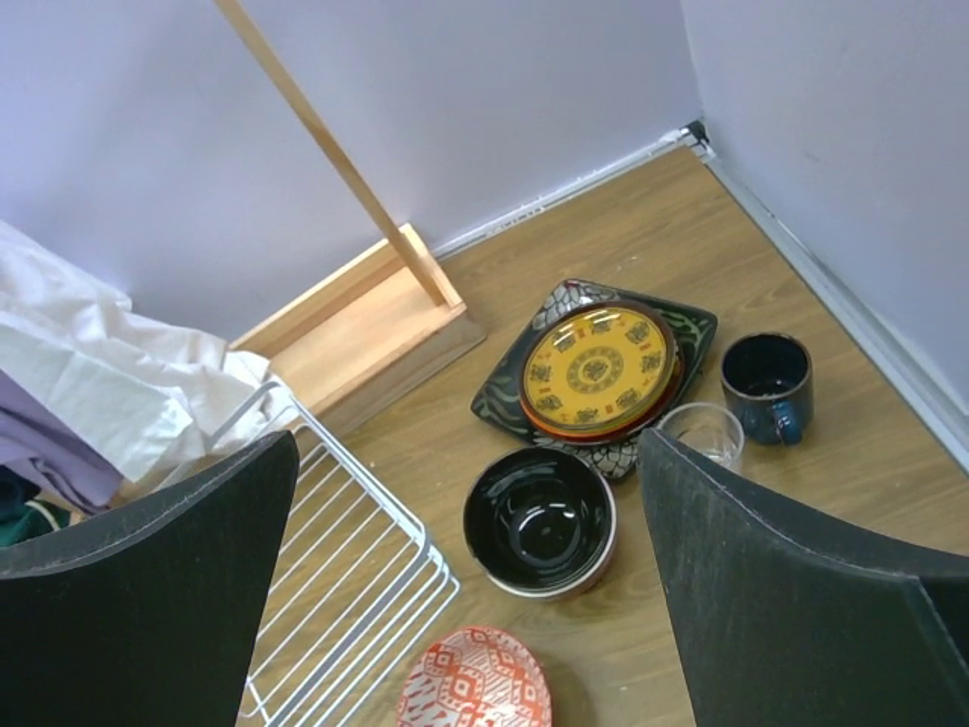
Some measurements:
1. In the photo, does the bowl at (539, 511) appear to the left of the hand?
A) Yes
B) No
B)
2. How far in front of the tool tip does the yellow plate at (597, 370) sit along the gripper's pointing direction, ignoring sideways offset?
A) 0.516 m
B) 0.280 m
B)
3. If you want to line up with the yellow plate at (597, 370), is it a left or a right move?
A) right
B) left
A)
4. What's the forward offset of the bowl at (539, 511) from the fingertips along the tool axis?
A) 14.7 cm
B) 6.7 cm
A)
